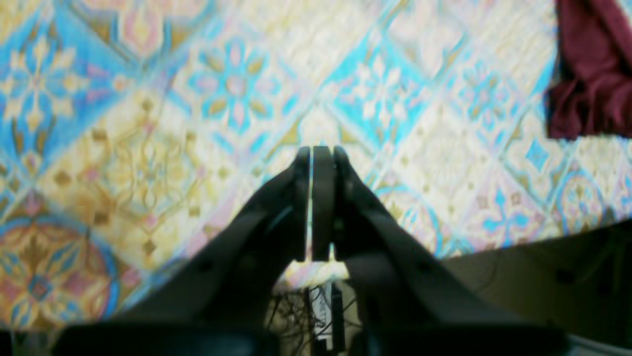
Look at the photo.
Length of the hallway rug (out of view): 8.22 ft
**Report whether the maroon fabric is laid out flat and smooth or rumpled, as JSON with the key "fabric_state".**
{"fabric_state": "rumpled"}

**Give me the range from the camera to pixel x=442, y=143. In inches, please. Tell me briefly.**
It's 9.9 inches away.

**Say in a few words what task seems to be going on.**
Possibly reaching to handle a cloth

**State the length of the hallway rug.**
8.22 ft

**How far does the camera sit from the point near x=592, y=74? In inches, please. Tell me briefly.**
Looks like 12.1 inches.

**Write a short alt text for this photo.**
A dark gripper hovers over a colorful tile-patterned surface with a maroon cloth near the upper right corner.

